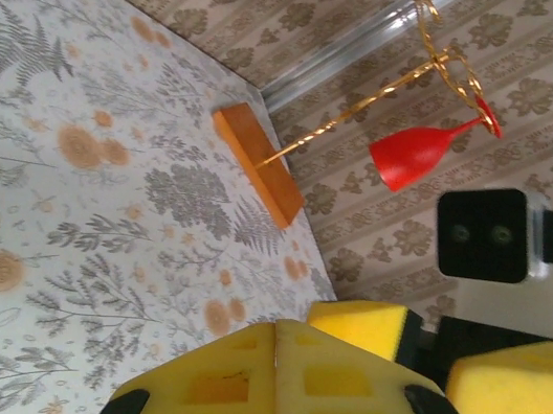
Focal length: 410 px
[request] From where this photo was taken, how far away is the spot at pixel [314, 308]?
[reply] 15.9 centimetres
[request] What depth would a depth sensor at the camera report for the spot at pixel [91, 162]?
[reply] 37.7 centimetres
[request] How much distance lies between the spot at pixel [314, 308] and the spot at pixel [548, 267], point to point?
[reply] 9.8 centimetres
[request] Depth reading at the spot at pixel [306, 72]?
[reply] 84.7 centimetres
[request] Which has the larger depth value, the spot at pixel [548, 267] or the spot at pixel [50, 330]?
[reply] The spot at pixel [50, 330]
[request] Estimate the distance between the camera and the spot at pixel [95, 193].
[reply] 36.7 centimetres
